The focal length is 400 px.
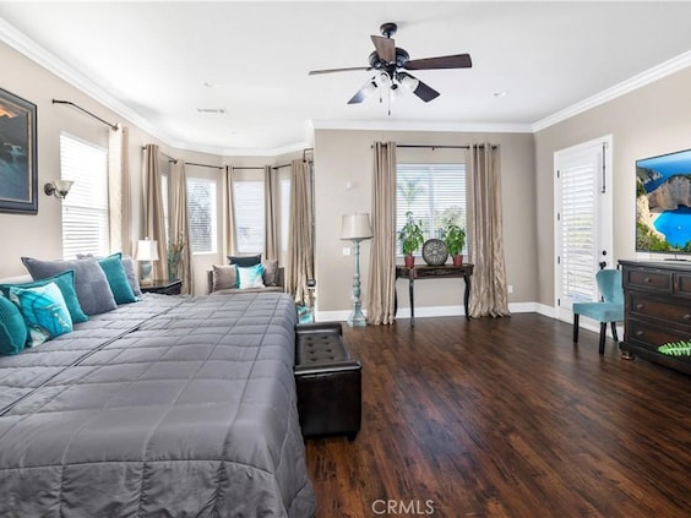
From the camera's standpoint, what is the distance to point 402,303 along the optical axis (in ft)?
20.3

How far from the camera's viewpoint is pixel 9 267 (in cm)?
328

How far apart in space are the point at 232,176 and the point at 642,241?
21.5 feet

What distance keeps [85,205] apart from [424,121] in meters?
4.54

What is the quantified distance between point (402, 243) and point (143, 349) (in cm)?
425

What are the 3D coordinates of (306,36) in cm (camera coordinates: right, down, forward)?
(-32, -186, 337)

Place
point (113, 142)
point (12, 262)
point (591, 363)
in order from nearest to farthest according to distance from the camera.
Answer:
point (12, 262), point (591, 363), point (113, 142)

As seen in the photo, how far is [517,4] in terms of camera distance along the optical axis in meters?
2.94

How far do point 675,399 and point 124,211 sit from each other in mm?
5849

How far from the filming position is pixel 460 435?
260 cm

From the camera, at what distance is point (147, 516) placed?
133 cm

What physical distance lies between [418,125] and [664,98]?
2.97 m

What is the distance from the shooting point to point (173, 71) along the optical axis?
410 centimetres

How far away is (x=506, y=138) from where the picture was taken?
6286 millimetres

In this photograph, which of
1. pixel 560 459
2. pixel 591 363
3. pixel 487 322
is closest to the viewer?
pixel 560 459

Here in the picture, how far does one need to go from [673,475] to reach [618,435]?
0.44 meters

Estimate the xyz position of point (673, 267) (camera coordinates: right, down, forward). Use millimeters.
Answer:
(2833, 74, 3431)

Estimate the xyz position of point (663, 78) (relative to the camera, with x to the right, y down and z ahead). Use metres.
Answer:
(3.27, -1.85, 4.09)

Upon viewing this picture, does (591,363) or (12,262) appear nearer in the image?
(12,262)

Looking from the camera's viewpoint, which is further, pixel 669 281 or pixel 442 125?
pixel 442 125

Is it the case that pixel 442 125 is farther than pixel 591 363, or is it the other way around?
pixel 442 125

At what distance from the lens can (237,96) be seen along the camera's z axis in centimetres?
484

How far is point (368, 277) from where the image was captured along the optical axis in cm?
606
